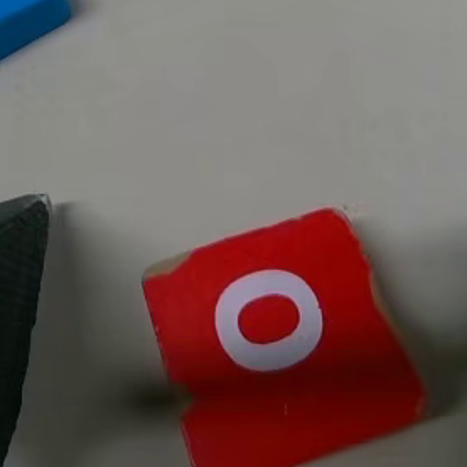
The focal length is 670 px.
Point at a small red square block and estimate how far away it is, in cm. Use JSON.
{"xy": [282, 348], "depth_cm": 8.7}
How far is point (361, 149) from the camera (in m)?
0.11
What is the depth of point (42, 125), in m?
0.11
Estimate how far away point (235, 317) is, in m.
0.09
